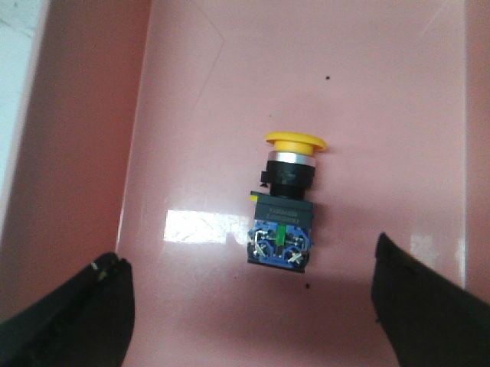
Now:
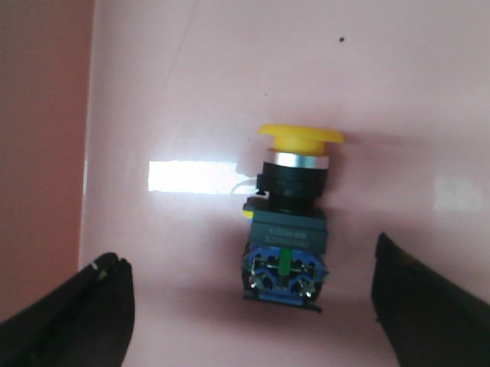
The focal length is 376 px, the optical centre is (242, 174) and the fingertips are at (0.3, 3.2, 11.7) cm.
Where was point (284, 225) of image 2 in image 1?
[280, 206]
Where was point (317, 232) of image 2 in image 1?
[305, 212]
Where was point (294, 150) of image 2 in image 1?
[290, 150]
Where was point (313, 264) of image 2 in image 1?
[302, 237]
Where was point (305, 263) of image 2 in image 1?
[295, 236]
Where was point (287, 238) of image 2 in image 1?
[282, 215]
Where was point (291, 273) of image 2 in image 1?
[285, 244]
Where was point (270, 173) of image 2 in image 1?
[272, 168]
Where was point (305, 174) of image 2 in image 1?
[297, 168]
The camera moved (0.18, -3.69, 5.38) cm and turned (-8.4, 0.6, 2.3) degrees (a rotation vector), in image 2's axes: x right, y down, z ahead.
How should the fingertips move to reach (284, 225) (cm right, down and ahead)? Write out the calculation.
Match in image 1: (280, 206)
Lens distortion: small
Corrected for the turn = (280, 206) rotated by (8.4, -0.6, -2.3) degrees = (276, 149)
Disparity in y = 149 − 225 = -76 px
Pixels from centre = 149 − 174 = -25 px
Depth = (focal length × move down − pixels from centre × move ahead) / disparity = (376 × (-3.69) − (-25) × 5.38) / (-76) = (-1387.44 − (-134.5)) / (-76) = -1252.94 / (-76) = 16.5 cm
Right of the camera = (x − centre x) × depth / focal length = (284 − 242) × 16.5 / 376 = 1.8 cm
Down from the camera = (y − centre y) × depth / focal length = (225 − 174) × 16.5 / 376 = 2.2 cm
Offset = (right, down, depth) − fingertips = (1.8, 2.2, 16.5) − (0.3, 3.2, 11.7) = (1.5, -1.0, 4.8) cm
If I closed now, would that point be between the fingertips? no
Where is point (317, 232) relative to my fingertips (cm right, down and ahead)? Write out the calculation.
Match in image 1: (305, 212)
Lens distortion: small
Corrected for the turn = (305, 212) rotated by (8.4, -0.6, -2.3) degrees = (301, 154)
Disparity in y = 154 − 232 = -78 px
Pixels from centre = 154 − 174 = -20 px
Depth = (focal length × move down − pixels from centre × move ahead) / disparity = (376 × (-3.69) − (-20) × 5.38) / (-78) = (-1387.44 − (-107.6)) / (-78) = -1279.84 / (-78) = 16.4 cm
Right of the camera = (x − centre x) × depth / focal length = (317 − 242) × 16.4 / 376 = 3.3 cm
Down from the camera = (y − centre y) × depth / focal length = (232 − 174) × 16.4 / 376 = 2.5 cm
Offset = (right, down, depth) − fingertips = (3.3, 2.5, 16.4) − (0.3, 3.2, 11.7) = (3.0, -0.7, 4.7) cm
If I closed now, would that point be between the fingertips? no
